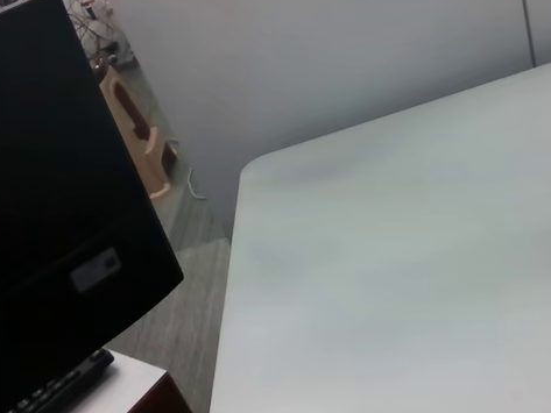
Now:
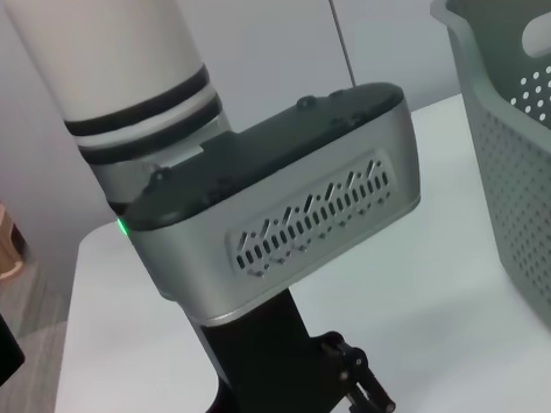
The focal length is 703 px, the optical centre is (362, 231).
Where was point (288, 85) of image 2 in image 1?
[454, 19]
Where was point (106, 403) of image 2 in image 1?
[268, 328]
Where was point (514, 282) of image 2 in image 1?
out of view
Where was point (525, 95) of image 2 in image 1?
out of view
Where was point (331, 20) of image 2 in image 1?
out of view
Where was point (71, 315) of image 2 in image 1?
[234, 240]
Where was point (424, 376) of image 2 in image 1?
out of view
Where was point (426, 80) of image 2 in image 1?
out of view
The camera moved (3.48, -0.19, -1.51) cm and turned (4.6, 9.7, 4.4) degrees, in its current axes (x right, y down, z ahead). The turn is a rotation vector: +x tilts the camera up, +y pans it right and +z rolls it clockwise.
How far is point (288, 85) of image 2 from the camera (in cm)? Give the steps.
Match in image 1: (454, 19)
Lens distortion: small
With the camera's turn undone = (454, 19) rotated by (-4.6, -9.7, -4.4) degrees = (320, 79)
Disparity in x = 320 - 288 = 32 px
Pixels from centre = 320 - 362 = -42 px
Depth = (focal length · move right - pixels from centre · move ahead) / disparity = (703 · 3.48 - (-42) · (-1.51)) / 32 = (2446.44 - 63.42) / 32 = 2383.02 / 32 = 74.5 cm
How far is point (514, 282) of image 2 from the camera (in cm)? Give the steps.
Match in image 1: out of view, so can't triangulate
Depth by eye ≈ 48.5 cm
